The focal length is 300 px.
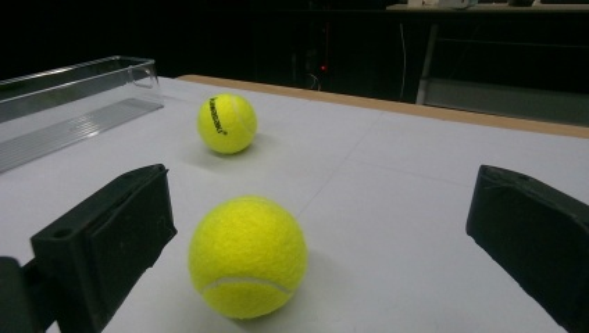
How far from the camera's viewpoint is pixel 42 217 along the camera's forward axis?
0.857ft

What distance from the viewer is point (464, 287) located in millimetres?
187

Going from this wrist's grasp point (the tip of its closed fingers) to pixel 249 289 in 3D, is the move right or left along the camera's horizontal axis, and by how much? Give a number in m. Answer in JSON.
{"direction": "left", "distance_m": 0.030}

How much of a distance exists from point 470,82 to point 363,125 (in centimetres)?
129.1

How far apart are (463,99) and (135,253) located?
1633 mm

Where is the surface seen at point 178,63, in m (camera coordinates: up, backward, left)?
(0.393, -1.143, 0.438)

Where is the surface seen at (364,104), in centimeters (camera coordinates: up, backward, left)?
(9.9, -48.5, -11.4)

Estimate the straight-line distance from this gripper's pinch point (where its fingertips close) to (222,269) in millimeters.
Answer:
68

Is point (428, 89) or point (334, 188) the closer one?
point (334, 188)

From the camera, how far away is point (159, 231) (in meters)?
0.08

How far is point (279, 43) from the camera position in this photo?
1449 millimetres

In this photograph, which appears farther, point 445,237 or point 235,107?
point 235,107

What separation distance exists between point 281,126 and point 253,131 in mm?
82

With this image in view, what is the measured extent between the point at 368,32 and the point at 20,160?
1.56 metres

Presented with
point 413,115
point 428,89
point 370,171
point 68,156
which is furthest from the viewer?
point 428,89

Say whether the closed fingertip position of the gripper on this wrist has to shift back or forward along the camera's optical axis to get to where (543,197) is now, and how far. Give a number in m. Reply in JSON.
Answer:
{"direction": "back", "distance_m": 0.044}

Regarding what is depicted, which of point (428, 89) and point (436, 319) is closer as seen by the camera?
point (436, 319)

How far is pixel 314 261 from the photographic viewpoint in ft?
0.69

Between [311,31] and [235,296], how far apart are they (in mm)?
1884

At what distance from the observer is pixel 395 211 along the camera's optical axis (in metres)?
0.25

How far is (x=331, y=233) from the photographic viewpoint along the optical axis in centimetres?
23.2

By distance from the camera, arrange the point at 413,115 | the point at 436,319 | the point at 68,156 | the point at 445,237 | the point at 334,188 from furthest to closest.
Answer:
the point at 413,115
the point at 68,156
the point at 334,188
the point at 445,237
the point at 436,319

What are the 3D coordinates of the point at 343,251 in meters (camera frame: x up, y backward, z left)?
(-0.061, -0.215, -0.036)

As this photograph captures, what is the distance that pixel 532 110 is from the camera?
1.30 m

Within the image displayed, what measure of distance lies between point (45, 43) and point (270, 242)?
0.99 meters

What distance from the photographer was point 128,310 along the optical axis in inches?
7.18

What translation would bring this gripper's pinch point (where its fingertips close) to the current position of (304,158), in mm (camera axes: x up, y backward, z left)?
(15, -217, -3)
